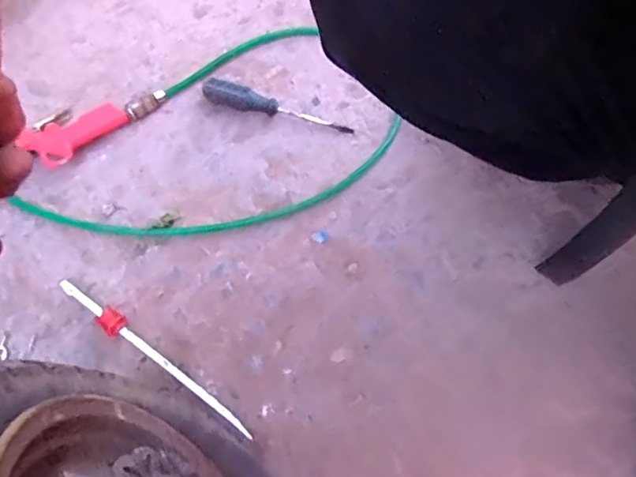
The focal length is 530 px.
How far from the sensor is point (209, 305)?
58.5 cm

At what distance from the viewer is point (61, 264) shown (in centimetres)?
60.5

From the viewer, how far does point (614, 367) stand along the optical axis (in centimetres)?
56.0

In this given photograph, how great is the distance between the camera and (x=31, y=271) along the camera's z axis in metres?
0.608

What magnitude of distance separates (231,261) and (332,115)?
22.8 centimetres

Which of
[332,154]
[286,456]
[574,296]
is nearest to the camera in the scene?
[286,456]

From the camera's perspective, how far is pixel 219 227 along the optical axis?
616mm

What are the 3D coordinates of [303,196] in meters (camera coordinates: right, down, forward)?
(-0.017, -0.051, 0.631)

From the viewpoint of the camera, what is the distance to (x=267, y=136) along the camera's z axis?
660 mm

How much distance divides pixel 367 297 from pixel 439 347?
0.311 ft

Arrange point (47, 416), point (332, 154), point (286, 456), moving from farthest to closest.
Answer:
point (332, 154)
point (286, 456)
point (47, 416)

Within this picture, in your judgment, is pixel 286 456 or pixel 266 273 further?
pixel 266 273

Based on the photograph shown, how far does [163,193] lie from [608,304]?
525 millimetres

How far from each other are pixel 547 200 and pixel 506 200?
4.6 centimetres

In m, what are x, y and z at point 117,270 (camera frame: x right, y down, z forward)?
(-0.229, 0.036, 0.599)

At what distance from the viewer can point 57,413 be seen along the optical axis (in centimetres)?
34.7

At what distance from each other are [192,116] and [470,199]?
359 millimetres

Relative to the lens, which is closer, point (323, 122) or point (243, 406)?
point (243, 406)

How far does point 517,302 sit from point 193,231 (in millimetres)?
376

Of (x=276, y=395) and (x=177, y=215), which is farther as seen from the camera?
(x=177, y=215)

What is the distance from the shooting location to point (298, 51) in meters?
0.697

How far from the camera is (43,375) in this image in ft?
1.254

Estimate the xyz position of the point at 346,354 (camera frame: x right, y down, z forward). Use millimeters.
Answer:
(30, 125, 566)
